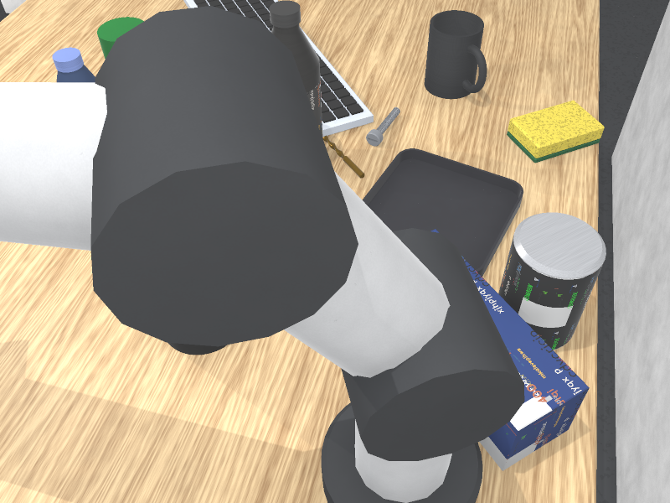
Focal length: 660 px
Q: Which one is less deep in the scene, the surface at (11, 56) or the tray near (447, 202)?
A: The tray near (447, 202)
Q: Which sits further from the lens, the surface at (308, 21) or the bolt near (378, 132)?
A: The surface at (308, 21)
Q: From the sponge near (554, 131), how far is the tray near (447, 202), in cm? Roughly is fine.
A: Approx. 17 cm
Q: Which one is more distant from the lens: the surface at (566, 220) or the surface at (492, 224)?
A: The surface at (492, 224)
